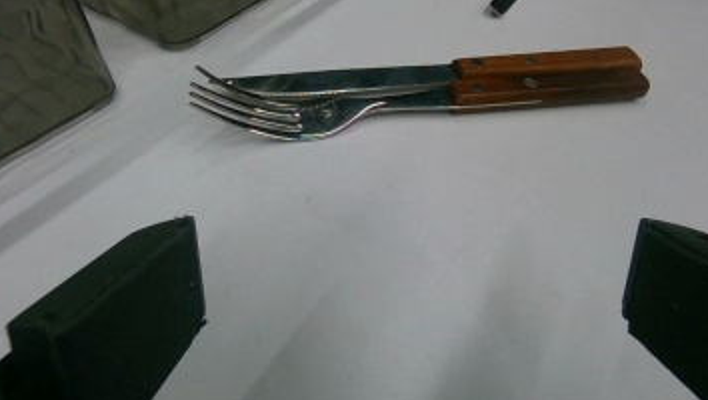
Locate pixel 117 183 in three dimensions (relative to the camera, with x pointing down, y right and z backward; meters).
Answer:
(-0.006, -0.084, -0.157)

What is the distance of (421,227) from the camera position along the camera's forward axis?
0.500ft

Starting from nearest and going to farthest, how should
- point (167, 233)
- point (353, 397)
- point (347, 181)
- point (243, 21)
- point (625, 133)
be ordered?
1. point (167, 233)
2. point (353, 397)
3. point (347, 181)
4. point (625, 133)
5. point (243, 21)

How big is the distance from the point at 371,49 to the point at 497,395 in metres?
0.165

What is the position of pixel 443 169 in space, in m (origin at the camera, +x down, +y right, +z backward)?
(-0.012, 0.035, -0.170)

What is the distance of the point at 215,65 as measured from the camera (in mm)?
200

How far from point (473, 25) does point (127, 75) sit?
17.5 centimetres

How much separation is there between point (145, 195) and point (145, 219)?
0.010m

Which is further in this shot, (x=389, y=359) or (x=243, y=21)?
(x=243, y=21)

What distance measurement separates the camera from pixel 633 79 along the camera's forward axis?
19.7cm

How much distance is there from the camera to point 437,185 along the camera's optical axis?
16.5cm

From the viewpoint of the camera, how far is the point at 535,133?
0.186 meters

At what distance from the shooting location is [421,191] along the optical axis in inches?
6.40

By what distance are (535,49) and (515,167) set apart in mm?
91

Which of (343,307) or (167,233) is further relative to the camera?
(343,307)

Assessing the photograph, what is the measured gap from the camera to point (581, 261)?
14.8 centimetres

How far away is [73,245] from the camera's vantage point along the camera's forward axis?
14.1 centimetres

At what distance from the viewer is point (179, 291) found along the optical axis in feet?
0.258

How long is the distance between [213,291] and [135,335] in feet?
0.223

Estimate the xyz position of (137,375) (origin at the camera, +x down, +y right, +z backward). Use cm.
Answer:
(2.7, -3.3, -6.8)

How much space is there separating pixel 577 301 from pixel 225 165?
0.434 feet

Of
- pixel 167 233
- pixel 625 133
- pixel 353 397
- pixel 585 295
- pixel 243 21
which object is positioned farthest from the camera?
pixel 243 21

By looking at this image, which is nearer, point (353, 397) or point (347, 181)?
point (353, 397)
